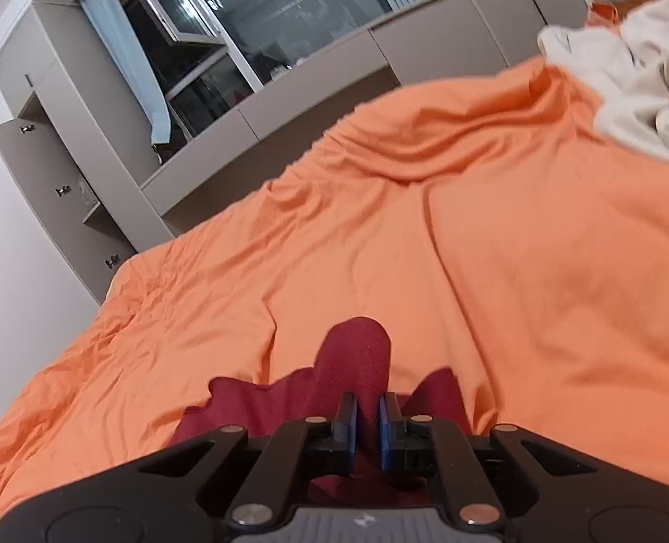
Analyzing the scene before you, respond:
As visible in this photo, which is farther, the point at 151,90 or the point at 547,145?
the point at 151,90

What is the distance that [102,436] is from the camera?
21.22 inches

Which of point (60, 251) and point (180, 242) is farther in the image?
point (60, 251)

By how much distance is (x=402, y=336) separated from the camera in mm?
319

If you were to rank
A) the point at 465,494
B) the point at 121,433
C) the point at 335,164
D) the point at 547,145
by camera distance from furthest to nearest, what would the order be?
1. the point at 335,164
2. the point at 121,433
3. the point at 547,145
4. the point at 465,494

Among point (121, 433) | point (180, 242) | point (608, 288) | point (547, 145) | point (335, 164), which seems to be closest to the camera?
point (608, 288)

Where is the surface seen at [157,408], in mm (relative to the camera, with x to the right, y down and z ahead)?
(-259, 189, 492)

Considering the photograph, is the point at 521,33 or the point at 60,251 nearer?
the point at 521,33

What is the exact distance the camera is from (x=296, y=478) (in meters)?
0.07

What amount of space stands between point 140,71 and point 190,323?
1990 millimetres

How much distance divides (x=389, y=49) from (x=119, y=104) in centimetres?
156.4

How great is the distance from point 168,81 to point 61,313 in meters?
1.56

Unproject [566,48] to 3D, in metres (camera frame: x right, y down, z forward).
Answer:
(0.441, -0.461, 0.574)

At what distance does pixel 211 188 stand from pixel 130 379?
4.867 feet

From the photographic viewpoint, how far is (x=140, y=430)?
0.48 metres

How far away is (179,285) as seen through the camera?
106.4cm

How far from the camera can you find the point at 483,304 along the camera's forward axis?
0.28m

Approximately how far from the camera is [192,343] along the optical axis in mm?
614

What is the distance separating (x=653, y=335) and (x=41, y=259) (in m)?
2.35

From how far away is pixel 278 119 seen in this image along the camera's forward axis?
1.64m

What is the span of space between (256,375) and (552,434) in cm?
30.5

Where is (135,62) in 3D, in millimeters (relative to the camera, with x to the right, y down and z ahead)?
(-1232, -1302, 1891)

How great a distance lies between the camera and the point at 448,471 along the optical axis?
0.07 m
